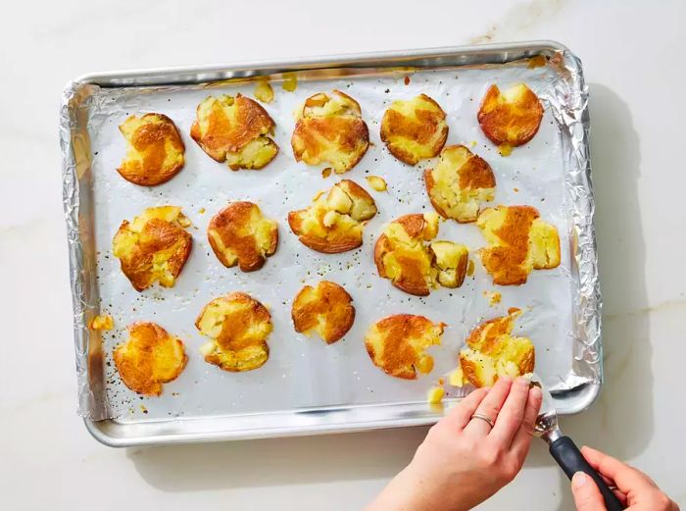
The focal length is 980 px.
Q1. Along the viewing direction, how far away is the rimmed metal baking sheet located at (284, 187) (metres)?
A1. 0.866

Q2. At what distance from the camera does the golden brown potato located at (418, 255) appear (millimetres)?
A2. 851

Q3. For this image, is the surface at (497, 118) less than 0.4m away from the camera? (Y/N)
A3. N

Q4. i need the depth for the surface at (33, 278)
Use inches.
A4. 35.0

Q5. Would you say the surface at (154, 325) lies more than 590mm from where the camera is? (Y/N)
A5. Y

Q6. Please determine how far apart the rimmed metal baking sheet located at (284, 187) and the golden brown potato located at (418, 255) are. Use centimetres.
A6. 13.3

